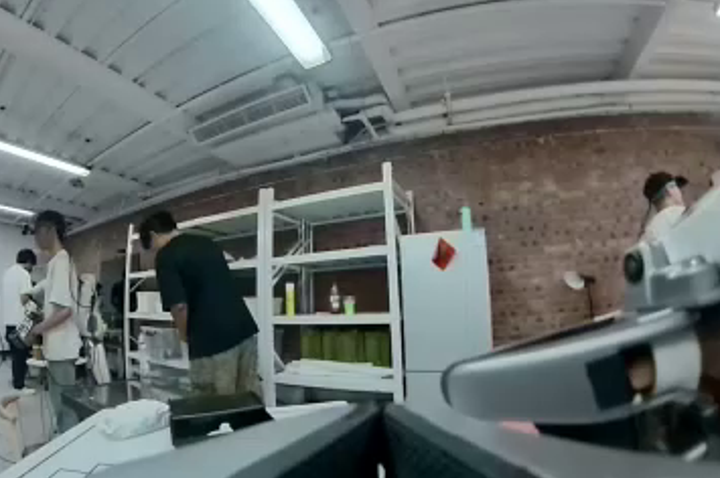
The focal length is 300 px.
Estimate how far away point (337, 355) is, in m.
2.171
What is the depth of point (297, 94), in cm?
213.7
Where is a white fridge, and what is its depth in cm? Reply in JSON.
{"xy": [443, 304], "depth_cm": 178.1}
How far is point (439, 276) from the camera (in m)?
1.808
